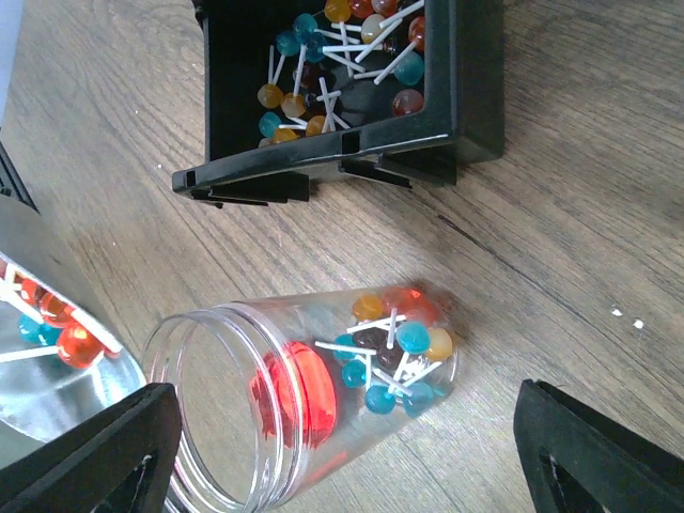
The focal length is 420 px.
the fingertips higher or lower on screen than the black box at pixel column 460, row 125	lower
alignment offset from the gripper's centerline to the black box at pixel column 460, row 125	right: 3 centimetres and up: 6 centimetres
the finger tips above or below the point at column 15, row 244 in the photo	below
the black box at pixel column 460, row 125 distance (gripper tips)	8 centimetres
